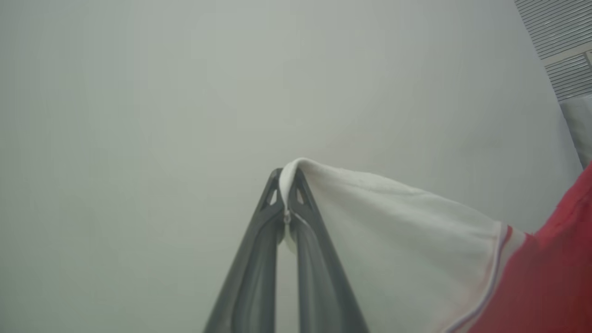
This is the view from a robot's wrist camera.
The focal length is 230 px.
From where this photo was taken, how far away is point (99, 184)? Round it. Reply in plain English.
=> Looks like 55 centimeters.
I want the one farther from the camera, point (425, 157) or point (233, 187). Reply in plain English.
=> That would be point (425, 157).
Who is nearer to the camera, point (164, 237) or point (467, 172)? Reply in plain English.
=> I'd say point (164, 237).
